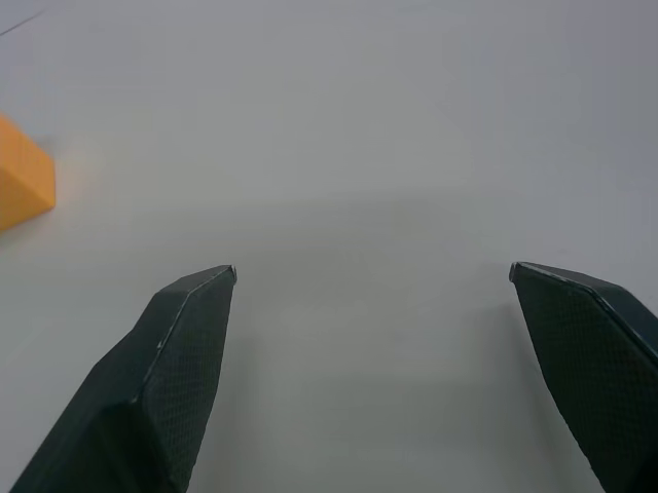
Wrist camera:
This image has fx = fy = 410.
(1) Range to pixel (x=528, y=286)? [mm] Reply in plain English.
Solution: It's about 91 millimetres away.
(2) How long would a straight line from the orange-yellow cube at (x=20, y=187) to pixel (x=355, y=335) be? [mm] Reply in plain English.
Solution: 139 millimetres
(3) Which is closer to the camera if you compare the orange-yellow cube at (x=20, y=187) and pixel (x=384, y=354)? Reply in plain English.
Solution: It looks like pixel (x=384, y=354) is nearer.
(4) checking depth order, pixel (x=533, y=348) or pixel (x=171, y=326) nearer the camera? Reply in plain English.
Solution: Pixel (x=171, y=326) is closer.
(5) Pick the nearer of pixel (x=594, y=343) and pixel (x=410, y=310). Reply in plain English.
Solution: Pixel (x=594, y=343) is nearer the lens.
(6) What's the distance from my viewpoint to pixel (x=355, y=335)? [mm] Reply in plain English.
Solution: About 109 millimetres.
